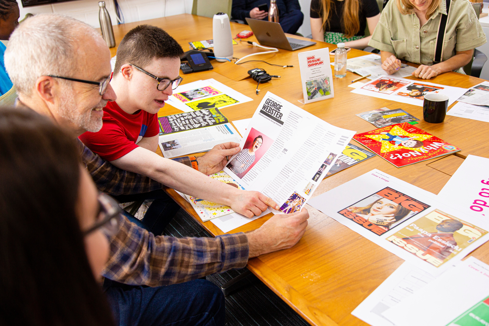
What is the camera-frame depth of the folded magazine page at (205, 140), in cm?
149.0
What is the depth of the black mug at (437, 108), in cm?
141.5
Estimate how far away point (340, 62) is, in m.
1.957
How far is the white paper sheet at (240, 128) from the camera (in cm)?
156.9
